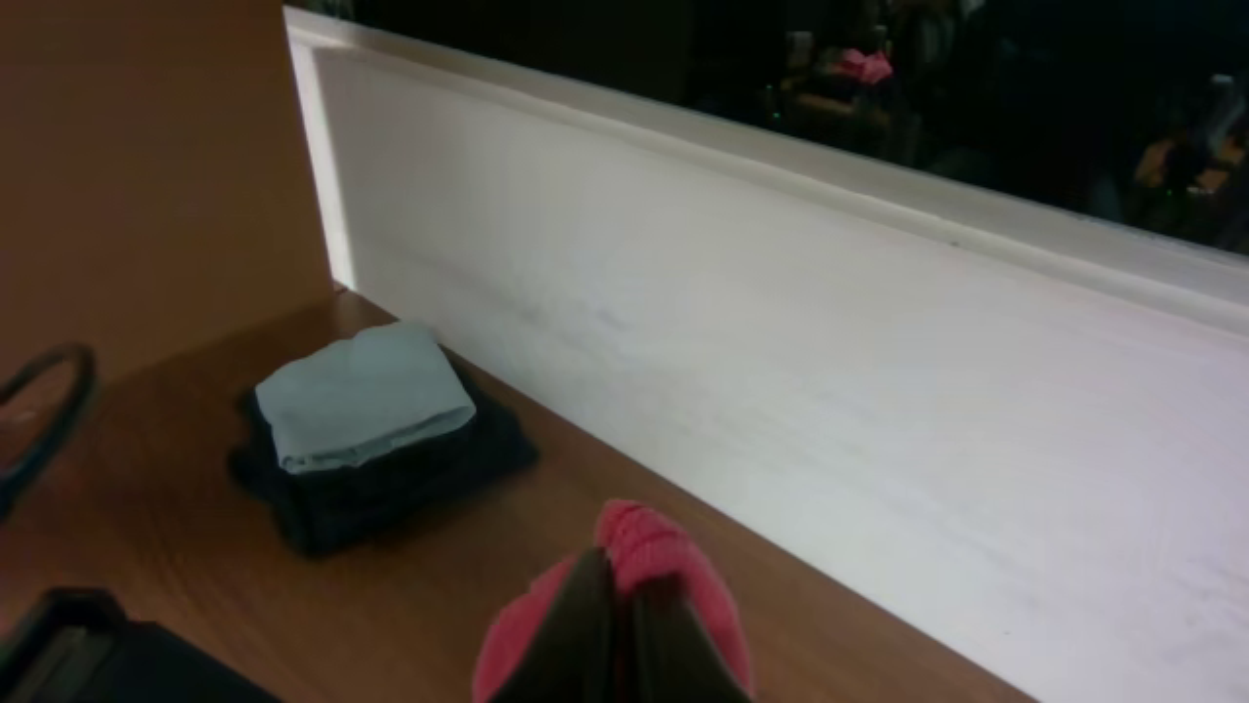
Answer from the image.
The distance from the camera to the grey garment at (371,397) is 69.6 centimeters.
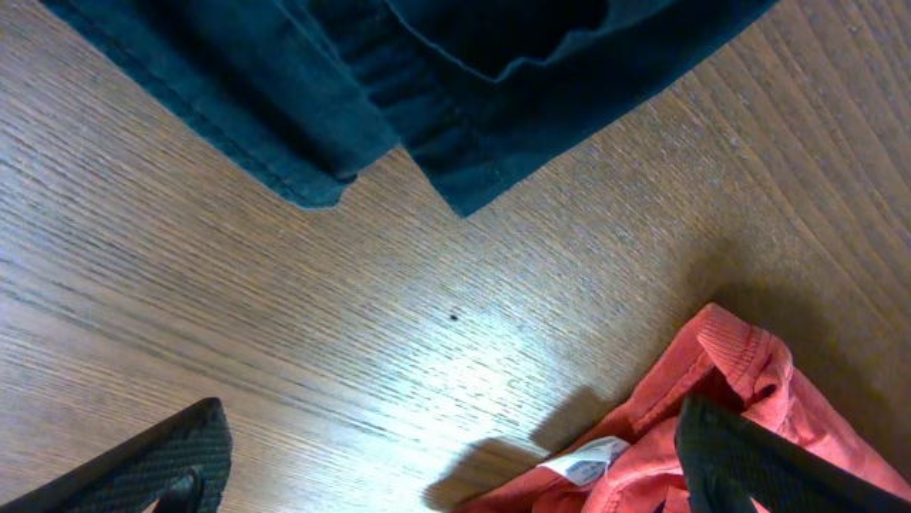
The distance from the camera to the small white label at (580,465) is 20.3 centimeters.
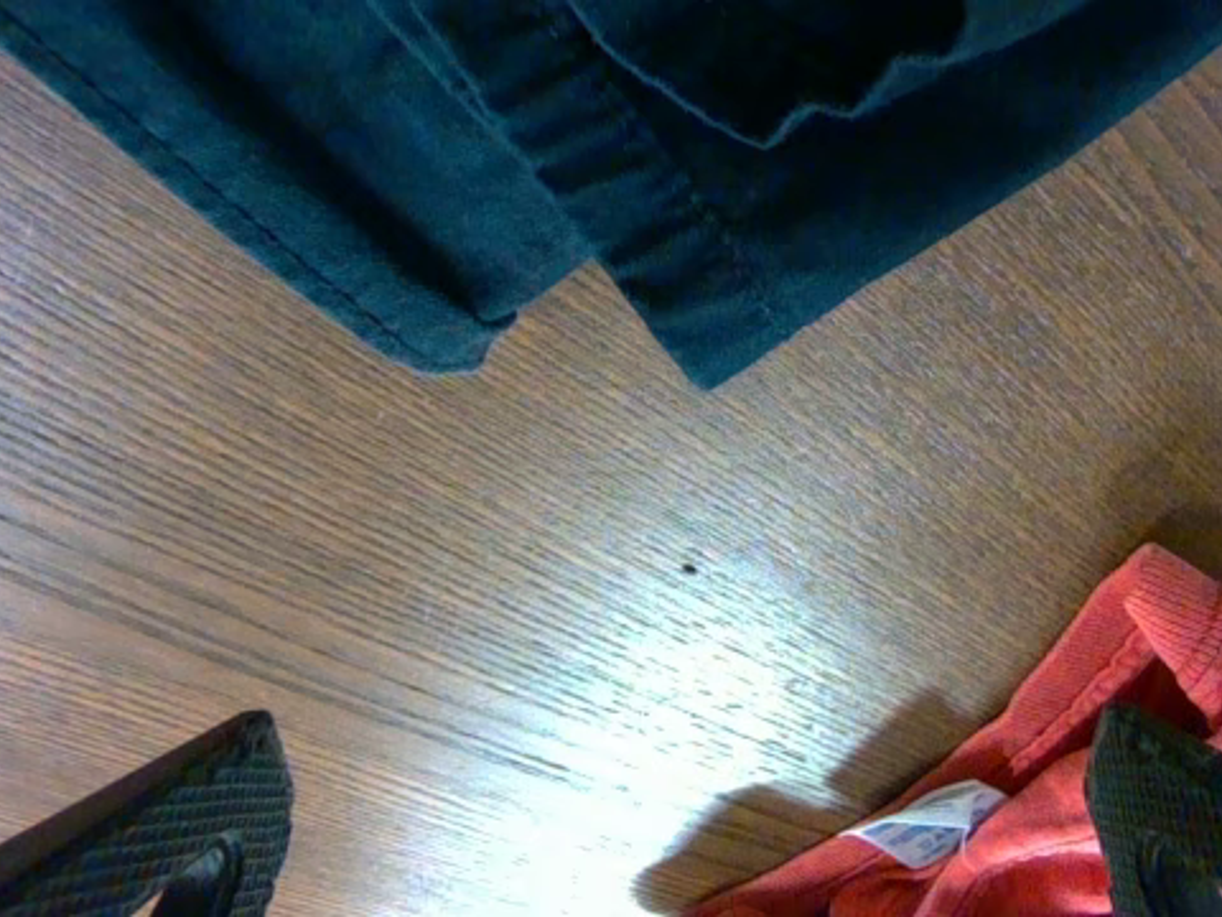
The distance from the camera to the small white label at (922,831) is 20.3 centimeters.
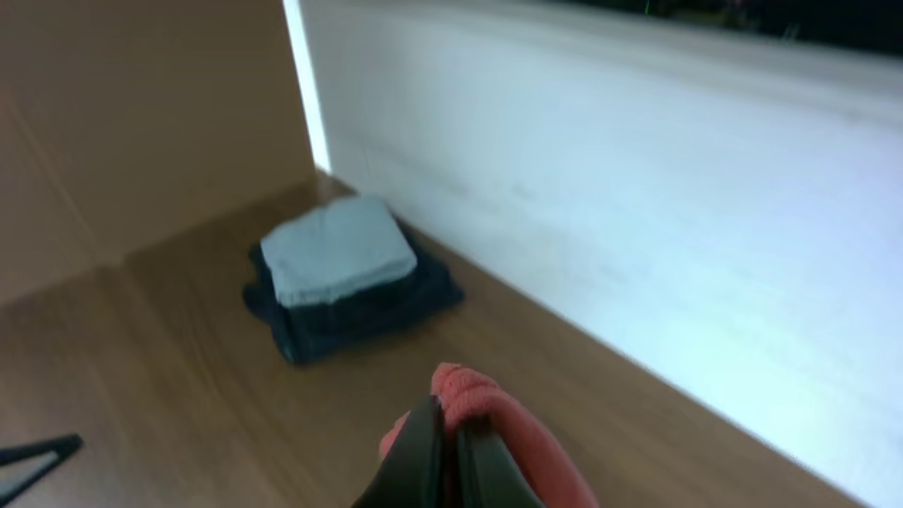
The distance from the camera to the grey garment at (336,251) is 67.7 centimeters.
